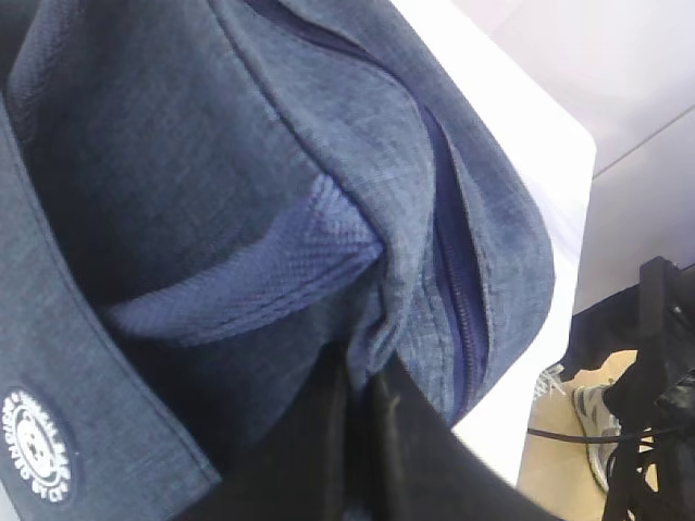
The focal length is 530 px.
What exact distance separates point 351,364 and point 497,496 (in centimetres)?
4.2

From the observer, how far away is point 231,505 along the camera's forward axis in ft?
0.211

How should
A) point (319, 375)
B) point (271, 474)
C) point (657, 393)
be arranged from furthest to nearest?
point (657, 393) → point (319, 375) → point (271, 474)

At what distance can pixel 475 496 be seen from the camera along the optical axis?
0.219 ft

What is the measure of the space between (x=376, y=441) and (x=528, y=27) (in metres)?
0.760

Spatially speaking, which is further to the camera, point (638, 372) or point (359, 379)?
point (638, 372)

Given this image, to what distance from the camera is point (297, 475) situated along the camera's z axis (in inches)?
2.82

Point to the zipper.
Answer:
(451, 295)

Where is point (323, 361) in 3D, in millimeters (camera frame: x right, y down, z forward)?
(-5, 20, 107)

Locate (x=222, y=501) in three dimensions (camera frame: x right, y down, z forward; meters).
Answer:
(-0.015, 0.029, 0.065)

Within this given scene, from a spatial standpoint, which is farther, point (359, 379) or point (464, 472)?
point (359, 379)

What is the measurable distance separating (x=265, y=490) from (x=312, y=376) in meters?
0.034

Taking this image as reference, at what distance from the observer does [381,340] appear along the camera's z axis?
0.099 m

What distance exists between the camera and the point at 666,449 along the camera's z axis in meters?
0.515

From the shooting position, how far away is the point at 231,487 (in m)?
0.068

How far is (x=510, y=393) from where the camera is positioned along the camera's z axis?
15.71 inches

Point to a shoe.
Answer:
(593, 418)

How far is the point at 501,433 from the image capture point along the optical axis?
0.372m
